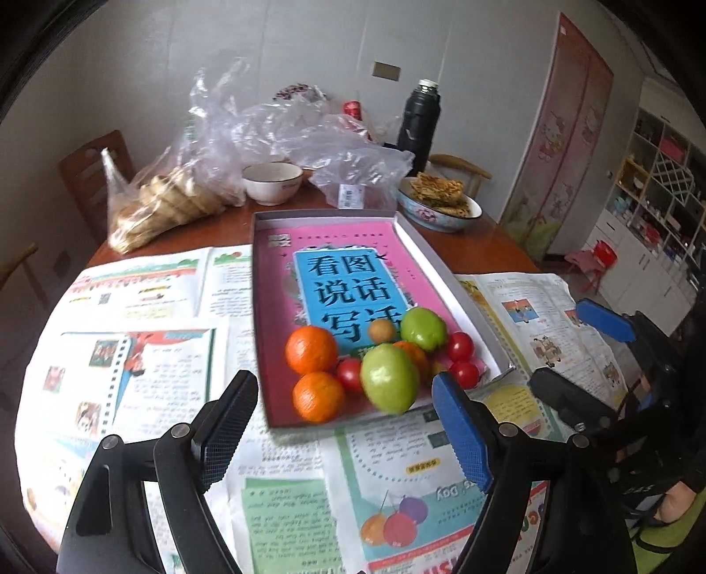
At what distance from the camera does point (x=527, y=245) appear? Reply in plain English.

From where the picture was taken, point (x=527, y=245) is about 187.6 cm away.

Range to point (x=491, y=190)? Reply in plain English.

Point (x=491, y=190) is at a depth of 144.3 cm.

What's the z-distance of point (x=194, y=114) from the camera? Reply in plain English.

Measured from the camera, point (x=194, y=114) is 26.7 cm away.

What distance separates point (x=503, y=107) from the camera? Reply in plain English.

The camera is separated from point (x=503, y=107) by 103.3 cm.

Tell me how far into the scene point (x=491, y=113) sits, measured from the camera. Reply in plain English.

From the look of it, point (x=491, y=113) is 106.1 cm from the camera.

Which has the lower depth value, point (x=450, y=223) or point (x=357, y=496)? Reply in plain English.

In the depth comparison of point (x=450, y=223) and point (x=357, y=496), the closer one is point (x=357, y=496).

